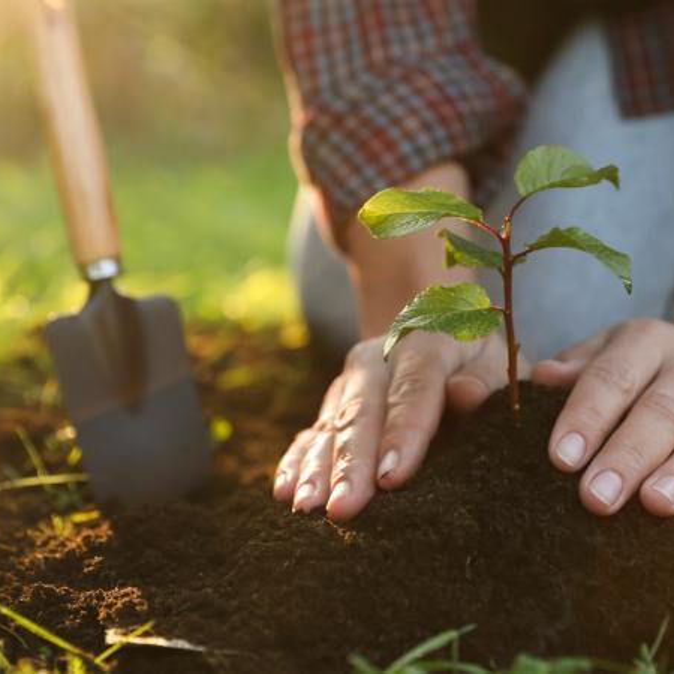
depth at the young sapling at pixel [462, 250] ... 74 centimeters
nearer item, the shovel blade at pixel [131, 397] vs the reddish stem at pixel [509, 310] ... The reddish stem
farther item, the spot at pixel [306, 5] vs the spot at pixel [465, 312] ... The spot at pixel [306, 5]
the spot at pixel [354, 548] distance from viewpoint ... 72 centimeters
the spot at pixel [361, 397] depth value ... 82 centimeters
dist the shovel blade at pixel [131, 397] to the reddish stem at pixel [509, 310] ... 36 centimeters
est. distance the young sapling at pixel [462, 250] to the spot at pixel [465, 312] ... 4 centimeters
